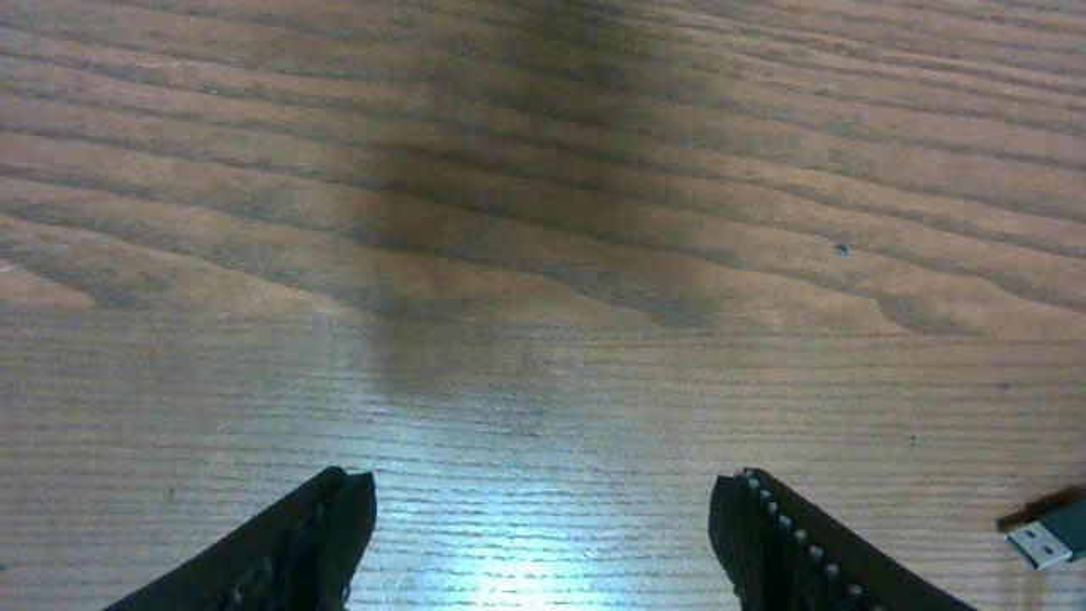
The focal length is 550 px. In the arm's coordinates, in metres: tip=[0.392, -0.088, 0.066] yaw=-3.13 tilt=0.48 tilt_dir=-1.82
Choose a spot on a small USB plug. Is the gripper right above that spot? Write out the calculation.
Small USB plug: pixel (1044, 533)
Going straight down, the gripper lands at: (510, 418)
Error right in the picture ≈ 0.185 m
Error up in the picture ≈ -0.042 m
Picture right, in the arm's axes = (cos(yaw), sin(yaw)) = (cos(-3.13), sin(-3.13)) = (-1.000, -0.012)
Picture up, in the arm's axes = (-sin(yaw), cos(yaw)) = (0.012, -1.000)
Move = error right · picture right + error up · picture up = 0.185 · (-1.000, -0.012) + (-0.042) · (0.012, -1.000) = (-0.186, 0.040) m
Target = tip + move = (0.392, -0.088) + (-0.186, 0.040) = (0.206, -0.048) m
Distance to move = √((-0.186)² + 0.040²) = 0.190 m
Lined up (within 0.02 m)? 0.190 ≥ 0.02, so no
